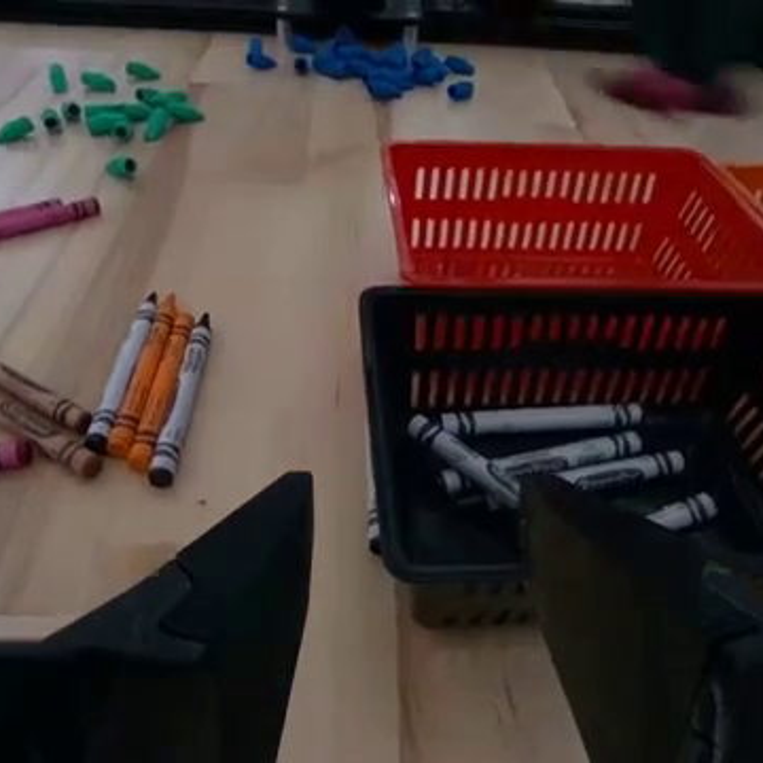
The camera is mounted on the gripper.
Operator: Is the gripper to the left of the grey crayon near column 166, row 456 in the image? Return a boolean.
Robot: false
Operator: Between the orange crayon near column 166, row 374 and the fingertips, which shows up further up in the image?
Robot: the orange crayon near column 166, row 374
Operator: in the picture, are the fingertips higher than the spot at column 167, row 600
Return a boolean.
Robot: true
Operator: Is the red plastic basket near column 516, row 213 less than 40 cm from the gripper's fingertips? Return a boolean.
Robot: true
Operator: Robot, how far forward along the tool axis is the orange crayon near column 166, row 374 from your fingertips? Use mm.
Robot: 157 mm
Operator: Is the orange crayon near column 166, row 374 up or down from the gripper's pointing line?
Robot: down
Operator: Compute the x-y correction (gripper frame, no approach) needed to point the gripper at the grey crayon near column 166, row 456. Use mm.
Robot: left 80 mm, down 49 mm
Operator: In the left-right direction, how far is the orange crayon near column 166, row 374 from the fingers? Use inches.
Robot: left 3.5 in
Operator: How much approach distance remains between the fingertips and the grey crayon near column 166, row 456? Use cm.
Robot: 11.9 cm
